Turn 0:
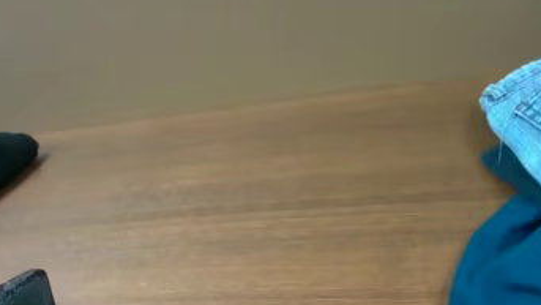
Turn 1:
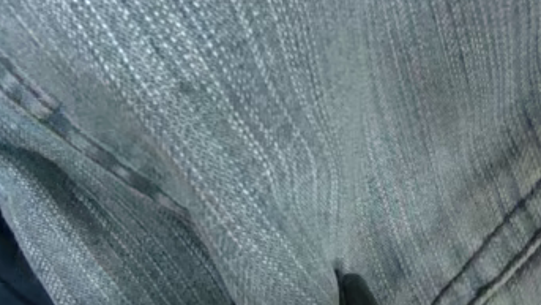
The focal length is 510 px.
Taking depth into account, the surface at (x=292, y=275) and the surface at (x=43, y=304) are 7 cm apart.
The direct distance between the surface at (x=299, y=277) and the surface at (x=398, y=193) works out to 5 cm.
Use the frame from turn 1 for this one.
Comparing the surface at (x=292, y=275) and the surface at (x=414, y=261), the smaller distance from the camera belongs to the surface at (x=292, y=275).
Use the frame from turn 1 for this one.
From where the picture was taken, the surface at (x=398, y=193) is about 13 cm away.
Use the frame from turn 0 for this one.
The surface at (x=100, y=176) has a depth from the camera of 60 cm.
